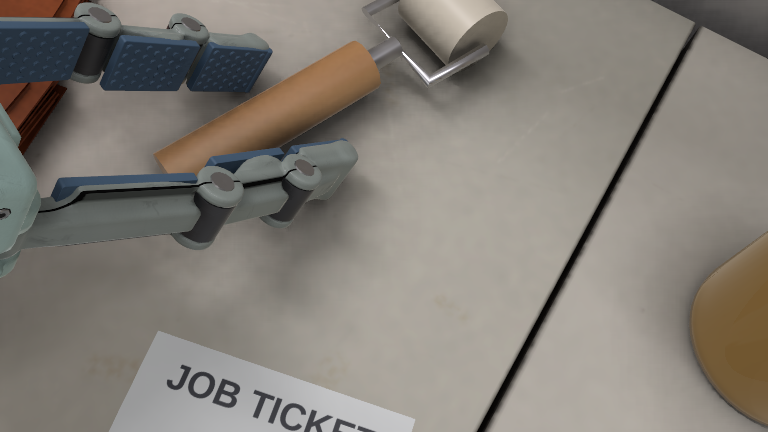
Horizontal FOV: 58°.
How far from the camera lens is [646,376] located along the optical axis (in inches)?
11.09

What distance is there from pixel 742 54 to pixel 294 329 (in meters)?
0.271

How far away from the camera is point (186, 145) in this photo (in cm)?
28.2

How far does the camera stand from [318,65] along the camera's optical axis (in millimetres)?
303

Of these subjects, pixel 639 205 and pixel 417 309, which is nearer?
pixel 417 309

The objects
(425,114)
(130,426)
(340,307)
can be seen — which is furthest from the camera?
(425,114)

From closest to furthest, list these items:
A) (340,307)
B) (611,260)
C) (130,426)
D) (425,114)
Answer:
(130,426), (340,307), (611,260), (425,114)

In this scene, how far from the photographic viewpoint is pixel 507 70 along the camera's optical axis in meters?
0.345

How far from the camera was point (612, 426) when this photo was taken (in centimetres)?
27.1

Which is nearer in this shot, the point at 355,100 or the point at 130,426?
the point at 130,426

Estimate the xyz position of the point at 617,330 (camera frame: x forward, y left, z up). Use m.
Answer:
(0.289, -0.097, -0.047)

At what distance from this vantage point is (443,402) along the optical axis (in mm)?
270

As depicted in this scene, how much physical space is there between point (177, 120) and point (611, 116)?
0.670 feet

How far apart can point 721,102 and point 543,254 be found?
0.132 meters

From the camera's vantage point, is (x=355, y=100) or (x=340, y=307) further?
(x=355, y=100)

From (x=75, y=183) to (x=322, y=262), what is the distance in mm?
119

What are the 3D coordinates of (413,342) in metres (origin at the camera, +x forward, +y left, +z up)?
(0.279, -0.012, -0.050)

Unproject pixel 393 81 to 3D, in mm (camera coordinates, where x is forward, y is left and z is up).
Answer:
(335, -5, 64)

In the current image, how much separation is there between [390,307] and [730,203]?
0.167m

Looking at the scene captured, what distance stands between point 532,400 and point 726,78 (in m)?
0.201

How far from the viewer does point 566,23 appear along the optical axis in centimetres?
36.2

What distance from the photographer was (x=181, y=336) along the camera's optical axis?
0.272 m

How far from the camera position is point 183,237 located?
231mm
